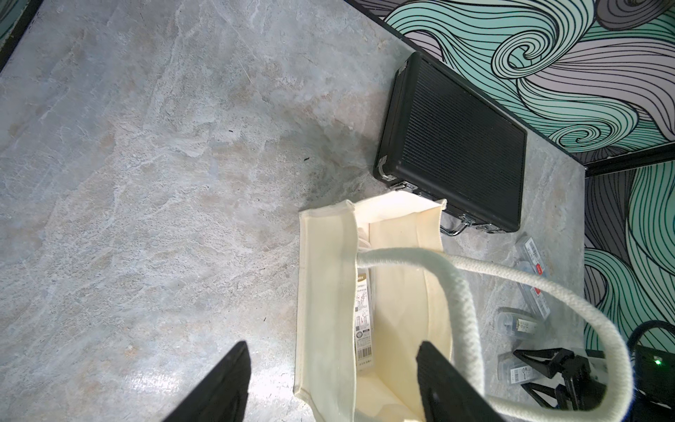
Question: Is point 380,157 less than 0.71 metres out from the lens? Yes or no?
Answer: Yes.

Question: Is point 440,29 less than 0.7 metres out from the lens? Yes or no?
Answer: Yes.

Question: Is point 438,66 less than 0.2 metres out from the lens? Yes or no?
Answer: No.

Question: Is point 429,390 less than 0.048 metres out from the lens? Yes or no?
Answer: No.

